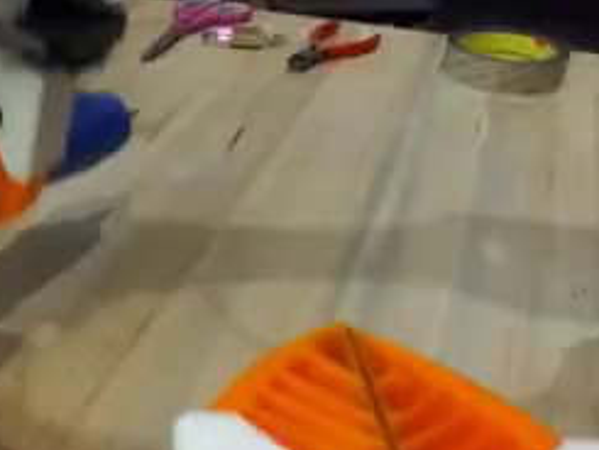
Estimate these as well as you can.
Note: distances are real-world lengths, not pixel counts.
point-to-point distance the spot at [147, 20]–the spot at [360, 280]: 51.2 cm
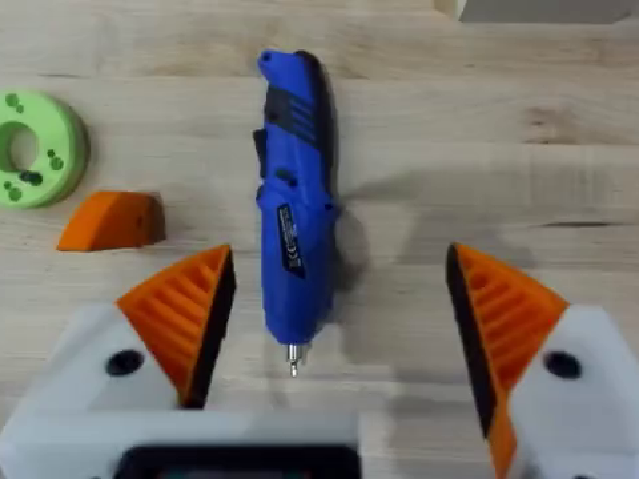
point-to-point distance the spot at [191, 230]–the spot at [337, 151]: 12.7 cm
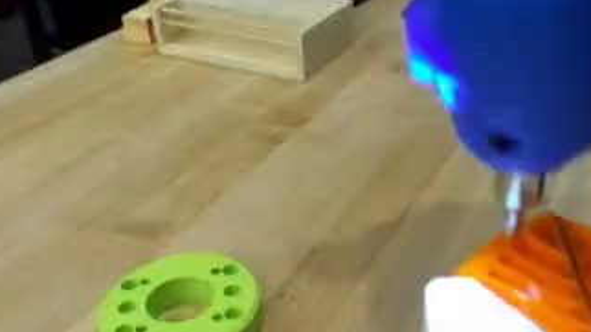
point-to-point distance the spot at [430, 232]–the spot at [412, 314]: 8.3 cm
